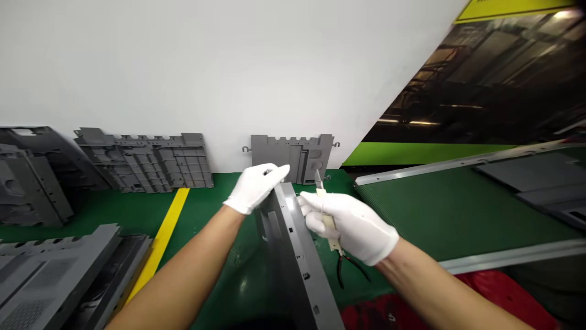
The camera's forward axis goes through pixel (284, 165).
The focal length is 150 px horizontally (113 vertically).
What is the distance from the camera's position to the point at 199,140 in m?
0.585

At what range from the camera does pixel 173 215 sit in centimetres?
61.0

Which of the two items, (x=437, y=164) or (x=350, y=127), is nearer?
(x=350, y=127)

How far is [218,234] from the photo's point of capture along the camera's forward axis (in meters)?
0.220

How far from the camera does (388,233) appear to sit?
0.160 metres

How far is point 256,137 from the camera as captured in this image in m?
0.623

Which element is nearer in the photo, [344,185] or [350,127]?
[350,127]

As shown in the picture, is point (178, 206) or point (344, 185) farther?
point (344, 185)

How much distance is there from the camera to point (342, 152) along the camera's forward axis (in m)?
0.829

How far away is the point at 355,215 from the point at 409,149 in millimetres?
1524

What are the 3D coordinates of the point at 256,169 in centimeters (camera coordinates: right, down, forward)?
(-5.3, 0.9, 27.5)

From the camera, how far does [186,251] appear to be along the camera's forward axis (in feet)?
0.690

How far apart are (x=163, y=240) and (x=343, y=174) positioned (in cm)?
99.6

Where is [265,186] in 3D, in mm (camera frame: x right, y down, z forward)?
(-30, 45, 240)

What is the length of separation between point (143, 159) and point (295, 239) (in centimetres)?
70.0

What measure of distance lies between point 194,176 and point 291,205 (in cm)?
63.8

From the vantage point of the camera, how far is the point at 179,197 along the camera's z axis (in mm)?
676

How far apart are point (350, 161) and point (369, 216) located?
1.273 metres

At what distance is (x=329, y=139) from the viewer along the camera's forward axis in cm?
70.3

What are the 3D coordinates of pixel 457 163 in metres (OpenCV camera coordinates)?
(0.926, -0.016, 0.779)

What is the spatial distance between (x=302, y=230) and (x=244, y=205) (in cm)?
10.3
